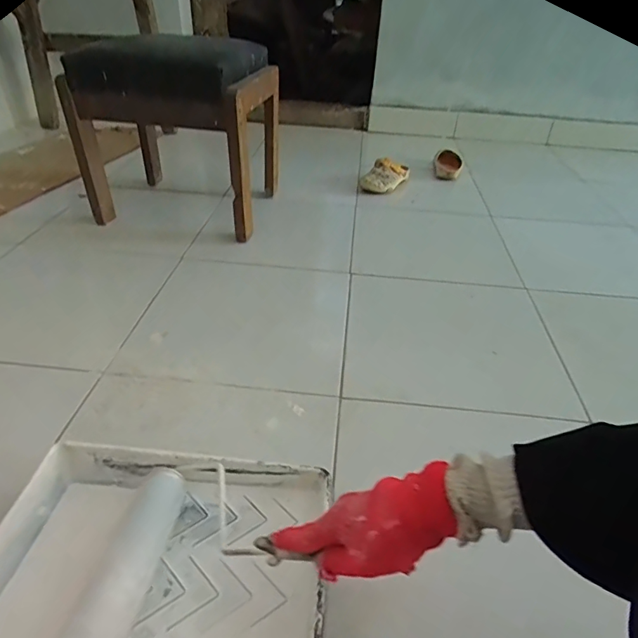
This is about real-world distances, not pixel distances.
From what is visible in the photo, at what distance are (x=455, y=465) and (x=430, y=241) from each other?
1.099 metres

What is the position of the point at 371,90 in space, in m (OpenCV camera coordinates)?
(0.228, -0.986, 2.022)

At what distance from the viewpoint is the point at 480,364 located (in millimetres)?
868

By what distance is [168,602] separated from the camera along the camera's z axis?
0.482 m

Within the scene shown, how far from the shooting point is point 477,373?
2.896 ft

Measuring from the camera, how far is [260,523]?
54.6 cm

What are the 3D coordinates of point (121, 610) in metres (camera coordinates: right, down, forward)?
(-0.185, 0.273, 0.439)

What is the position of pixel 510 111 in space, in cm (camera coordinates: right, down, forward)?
(87.6, -94.9, 214.0)

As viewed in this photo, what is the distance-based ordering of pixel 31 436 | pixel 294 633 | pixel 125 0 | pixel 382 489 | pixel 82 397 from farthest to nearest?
pixel 125 0 > pixel 82 397 > pixel 31 436 > pixel 294 633 > pixel 382 489

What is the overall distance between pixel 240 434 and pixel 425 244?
924 millimetres

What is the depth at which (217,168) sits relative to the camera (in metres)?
1.627

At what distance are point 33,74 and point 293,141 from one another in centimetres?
111.3

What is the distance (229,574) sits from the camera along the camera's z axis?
50.1cm

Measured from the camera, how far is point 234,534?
0.530m

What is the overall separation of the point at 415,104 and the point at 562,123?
2.082 feet

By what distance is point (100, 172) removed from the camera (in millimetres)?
1164

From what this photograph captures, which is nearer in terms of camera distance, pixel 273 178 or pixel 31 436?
pixel 31 436

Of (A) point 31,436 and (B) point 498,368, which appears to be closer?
(A) point 31,436

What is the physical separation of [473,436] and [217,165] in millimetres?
1285

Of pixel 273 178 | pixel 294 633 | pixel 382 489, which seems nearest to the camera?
pixel 382 489

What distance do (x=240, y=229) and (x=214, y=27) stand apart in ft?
4.763

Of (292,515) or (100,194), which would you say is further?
(100,194)

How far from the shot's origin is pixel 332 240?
140.1 centimetres
